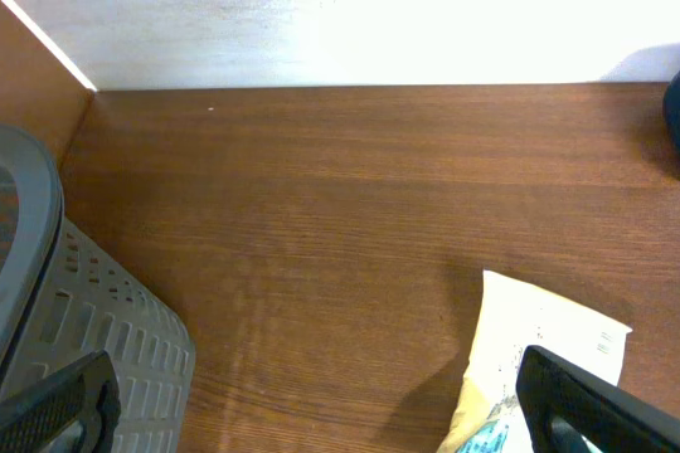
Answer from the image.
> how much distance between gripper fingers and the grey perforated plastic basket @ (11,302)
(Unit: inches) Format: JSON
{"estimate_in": 5.8}
